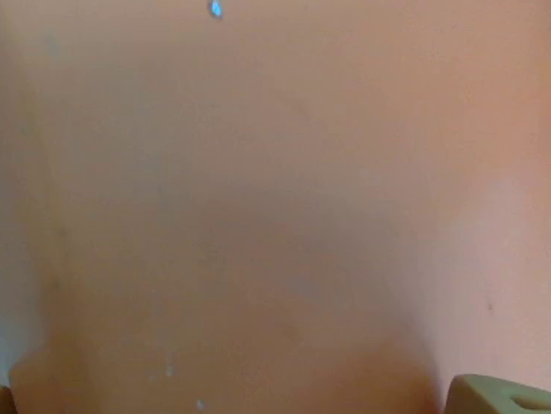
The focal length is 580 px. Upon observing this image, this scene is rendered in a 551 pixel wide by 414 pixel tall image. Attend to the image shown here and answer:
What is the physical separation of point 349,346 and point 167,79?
0.160 ft

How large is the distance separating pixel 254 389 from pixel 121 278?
2.6 cm

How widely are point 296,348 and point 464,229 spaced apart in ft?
0.128

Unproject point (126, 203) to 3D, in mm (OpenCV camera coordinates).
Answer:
(-19, 0, 71)

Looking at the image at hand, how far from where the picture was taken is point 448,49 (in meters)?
0.101

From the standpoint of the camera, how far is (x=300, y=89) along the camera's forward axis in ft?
0.279

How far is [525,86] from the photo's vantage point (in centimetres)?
11.2

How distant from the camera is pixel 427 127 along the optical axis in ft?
0.326

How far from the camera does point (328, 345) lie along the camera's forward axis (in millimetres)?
88

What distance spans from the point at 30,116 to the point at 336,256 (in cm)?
4.9

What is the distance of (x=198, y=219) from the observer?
0.077 m

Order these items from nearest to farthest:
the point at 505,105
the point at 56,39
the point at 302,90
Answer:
1. the point at 56,39
2. the point at 302,90
3. the point at 505,105

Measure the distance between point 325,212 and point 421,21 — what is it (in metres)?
0.037

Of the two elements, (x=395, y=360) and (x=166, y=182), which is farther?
(x=395, y=360)

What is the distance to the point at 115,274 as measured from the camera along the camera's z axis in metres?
0.071

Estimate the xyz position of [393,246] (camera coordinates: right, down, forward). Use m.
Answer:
(0.019, 0.006, 0.096)

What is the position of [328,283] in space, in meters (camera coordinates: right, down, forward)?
(0.008, 0.011, 0.089)

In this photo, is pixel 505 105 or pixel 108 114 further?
pixel 505 105

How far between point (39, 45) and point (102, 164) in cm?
1.6

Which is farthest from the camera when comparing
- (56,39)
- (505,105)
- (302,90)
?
(505,105)

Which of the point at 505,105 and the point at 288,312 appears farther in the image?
the point at 505,105

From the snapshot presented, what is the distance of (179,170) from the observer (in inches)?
2.94

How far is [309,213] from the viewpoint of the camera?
87mm
